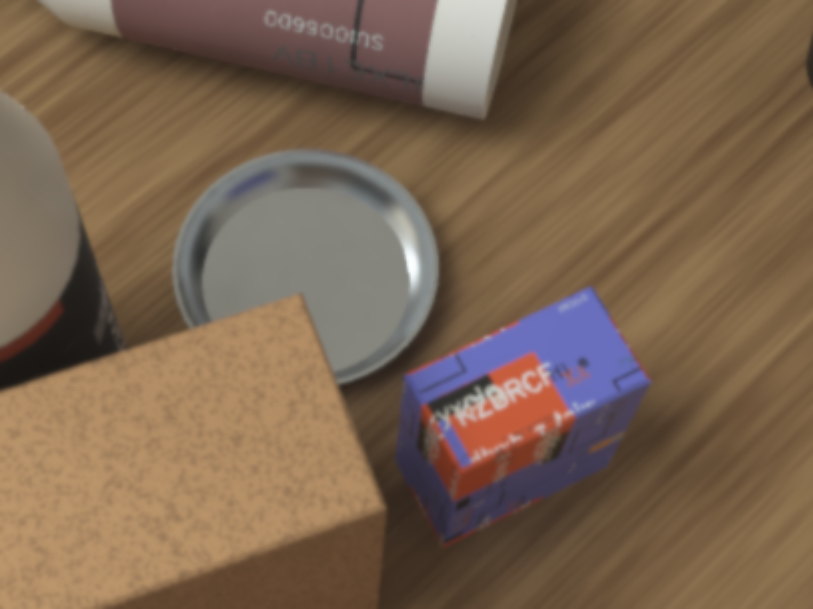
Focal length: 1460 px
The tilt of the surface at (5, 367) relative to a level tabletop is 90°.
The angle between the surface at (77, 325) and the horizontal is 90°.
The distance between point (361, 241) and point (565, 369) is 8.6 centimeters.
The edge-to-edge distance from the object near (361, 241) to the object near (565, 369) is 1.9 centimeters.
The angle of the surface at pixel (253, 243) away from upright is 90°.
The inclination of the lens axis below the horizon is 65°.
